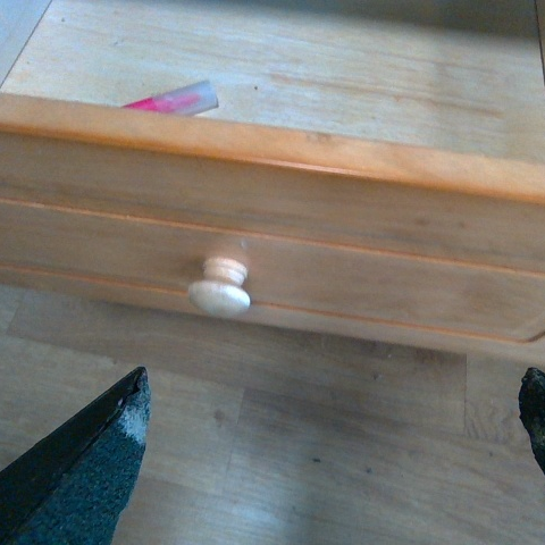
(1) Suppose someone insists the knob at (219,287) is not closer to the camera than the pink marker at (169,101). Are they right or wrong?
Options: right | wrong
Solution: wrong
(2) In the camera image, does the pink marker at (169,101) fail to be on the gripper's right?
Options: no | yes
Solution: yes
(3) If you crop this photo a little at a time from the bottom edge, which of the pink marker at (169,101) or the knob at (219,287) gets cut off first?
Options: the knob | the pink marker
Solution: the knob
